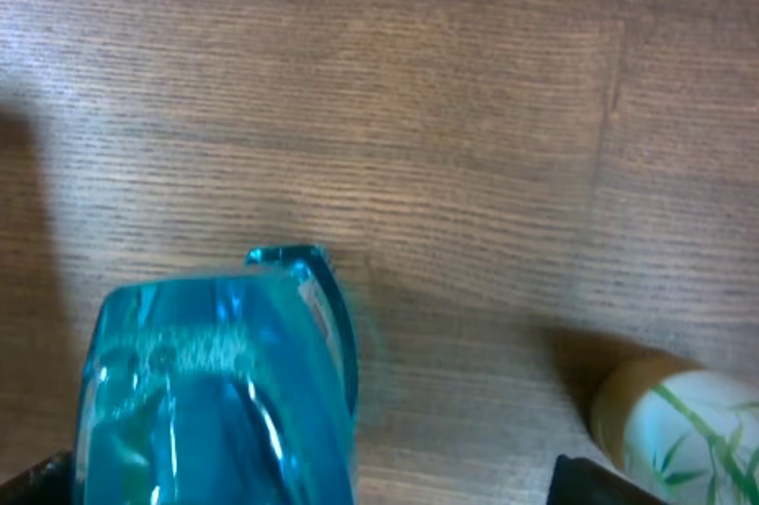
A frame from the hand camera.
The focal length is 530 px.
The gripper's remaining advance to be level with the bottle at 735,451 is 1.2 inches.
To be in line with the bottle at 735,451, the fingertips should slide 4.0 inches right.
